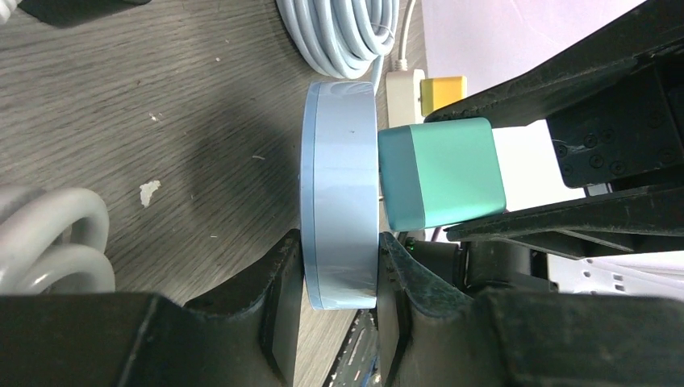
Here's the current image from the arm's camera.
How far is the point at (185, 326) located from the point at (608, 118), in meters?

0.183 m.

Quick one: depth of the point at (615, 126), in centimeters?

15.1 cm.

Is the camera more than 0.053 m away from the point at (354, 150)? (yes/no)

Yes.

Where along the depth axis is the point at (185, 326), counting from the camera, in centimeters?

4.4 cm.

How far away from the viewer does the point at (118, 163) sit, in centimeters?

11.6 cm.

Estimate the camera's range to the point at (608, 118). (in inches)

6.0 in.

